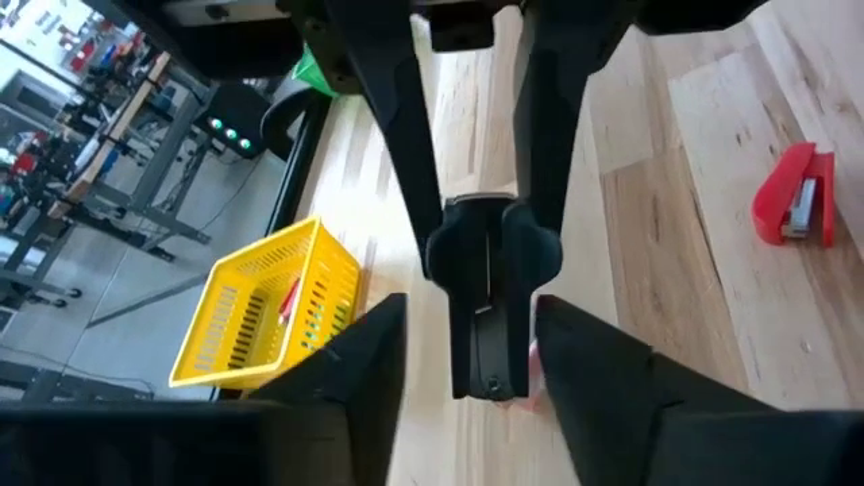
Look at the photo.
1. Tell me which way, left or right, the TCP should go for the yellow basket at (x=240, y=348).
Confirmed: left.
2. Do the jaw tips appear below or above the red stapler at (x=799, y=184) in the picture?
The jaw tips appear below the red stapler at (x=799, y=184) in the picture.
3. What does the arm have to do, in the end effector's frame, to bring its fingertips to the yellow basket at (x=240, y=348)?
It's 18.3 cm to the left, 16.0 cm down and 23.5 cm forward.
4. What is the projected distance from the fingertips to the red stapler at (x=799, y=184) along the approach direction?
7.0 cm ahead.
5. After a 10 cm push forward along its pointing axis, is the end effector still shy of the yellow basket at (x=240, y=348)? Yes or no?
yes
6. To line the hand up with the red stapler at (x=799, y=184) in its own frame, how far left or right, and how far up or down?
The alignment correction needed for the red stapler at (x=799, y=184) in the end effector's frame is 13.1 cm to the right and 2.1 cm up.
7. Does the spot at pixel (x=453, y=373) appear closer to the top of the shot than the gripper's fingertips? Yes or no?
No.
